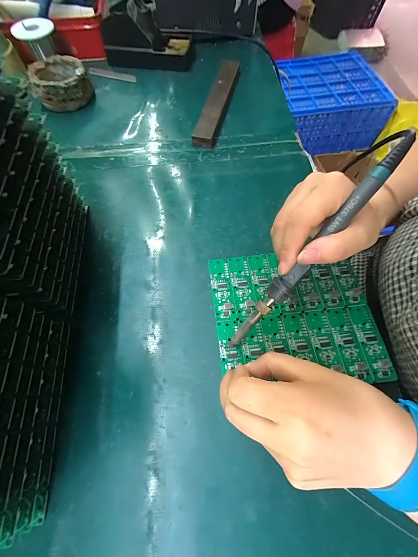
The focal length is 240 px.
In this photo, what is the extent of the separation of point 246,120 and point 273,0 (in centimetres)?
101.5

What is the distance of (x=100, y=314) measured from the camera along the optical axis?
24.5 centimetres

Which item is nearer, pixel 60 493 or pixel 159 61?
pixel 60 493

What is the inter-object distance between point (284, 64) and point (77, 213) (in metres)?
1.213

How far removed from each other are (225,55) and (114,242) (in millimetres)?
434

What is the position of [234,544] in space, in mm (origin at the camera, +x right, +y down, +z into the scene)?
(19, 192, 171)

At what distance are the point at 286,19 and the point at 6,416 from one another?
157.8cm

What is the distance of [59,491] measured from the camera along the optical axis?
0.186m

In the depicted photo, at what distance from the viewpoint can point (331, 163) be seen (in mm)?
1002

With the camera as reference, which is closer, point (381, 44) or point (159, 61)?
point (159, 61)

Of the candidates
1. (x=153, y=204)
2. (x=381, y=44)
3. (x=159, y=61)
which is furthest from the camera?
(x=381, y=44)

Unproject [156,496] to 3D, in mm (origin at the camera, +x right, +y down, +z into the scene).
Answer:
(-41, 169, 183)

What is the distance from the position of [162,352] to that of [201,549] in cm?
14.2

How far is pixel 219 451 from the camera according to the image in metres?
0.194

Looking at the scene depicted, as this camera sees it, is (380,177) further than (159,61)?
No

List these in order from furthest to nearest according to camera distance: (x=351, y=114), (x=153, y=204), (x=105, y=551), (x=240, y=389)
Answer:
(x=351, y=114)
(x=153, y=204)
(x=105, y=551)
(x=240, y=389)

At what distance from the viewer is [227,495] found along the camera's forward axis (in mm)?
182

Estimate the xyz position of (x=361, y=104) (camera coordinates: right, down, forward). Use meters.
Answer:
(0.599, -0.683, 0.926)

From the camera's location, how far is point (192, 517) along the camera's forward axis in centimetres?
17.7

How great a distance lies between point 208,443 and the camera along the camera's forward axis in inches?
7.75

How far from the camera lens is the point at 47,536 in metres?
0.173

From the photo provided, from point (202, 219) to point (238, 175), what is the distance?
0.288 feet

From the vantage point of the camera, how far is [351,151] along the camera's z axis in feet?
3.274
